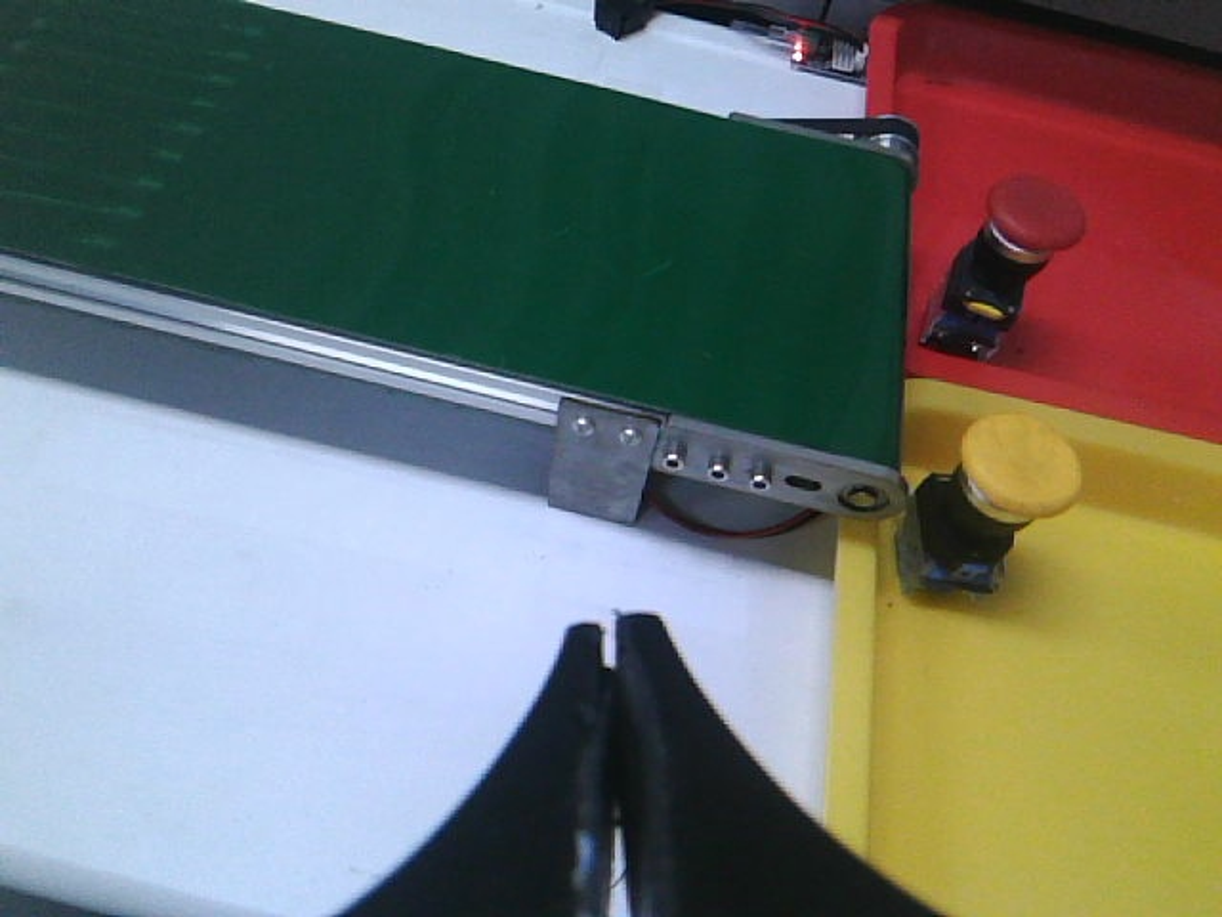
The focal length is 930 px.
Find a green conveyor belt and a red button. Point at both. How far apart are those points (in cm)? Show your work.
Green conveyor belt: at (510, 220), depth ≈ 33.6 cm
Red button: at (1037, 214), depth ≈ 36.1 cm
Offset in the image plane ≈ 19.9 cm
Depth offset = 36.1 − 33.6 = 2.5 cm
Distance = √(offset in the image plane² + depth offset²) = √(19.9² + 2.5²) = 20.1 cm
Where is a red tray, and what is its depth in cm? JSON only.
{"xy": [1117, 333], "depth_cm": 43.9}
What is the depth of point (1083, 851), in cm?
30.6
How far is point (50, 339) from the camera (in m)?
0.367
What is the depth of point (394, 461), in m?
0.359
